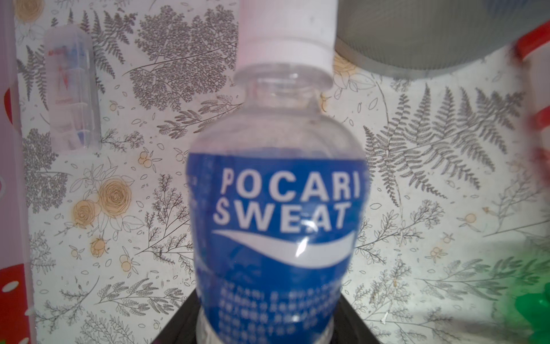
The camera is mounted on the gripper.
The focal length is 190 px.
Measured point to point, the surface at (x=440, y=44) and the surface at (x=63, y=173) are 38 centimetres apart.
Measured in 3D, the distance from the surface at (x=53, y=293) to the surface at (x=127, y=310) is 9 centimetres.
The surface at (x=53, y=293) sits 22 centimetres from the camera.
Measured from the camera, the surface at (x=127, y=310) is 21 centimetres away.
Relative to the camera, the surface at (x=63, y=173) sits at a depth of 22 centimetres.
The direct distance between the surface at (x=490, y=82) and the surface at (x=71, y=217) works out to 45 centimetres.
